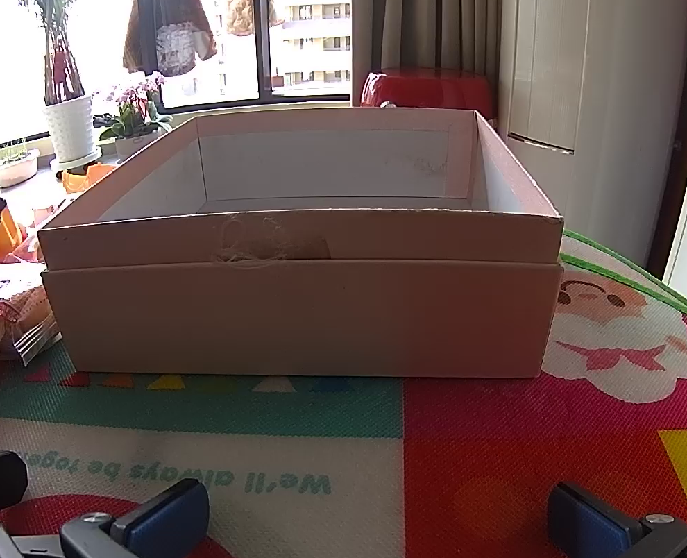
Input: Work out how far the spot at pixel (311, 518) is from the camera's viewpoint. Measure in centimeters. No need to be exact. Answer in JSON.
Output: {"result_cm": 14}
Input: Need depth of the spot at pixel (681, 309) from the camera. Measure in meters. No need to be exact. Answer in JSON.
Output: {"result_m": 0.25}
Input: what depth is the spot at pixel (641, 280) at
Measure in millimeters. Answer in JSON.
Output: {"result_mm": 276}
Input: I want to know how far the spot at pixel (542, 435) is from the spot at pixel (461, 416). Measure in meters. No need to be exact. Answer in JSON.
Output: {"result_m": 0.03}
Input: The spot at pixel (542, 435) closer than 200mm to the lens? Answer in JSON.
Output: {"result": true}
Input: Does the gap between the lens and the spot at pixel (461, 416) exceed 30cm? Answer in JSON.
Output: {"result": false}
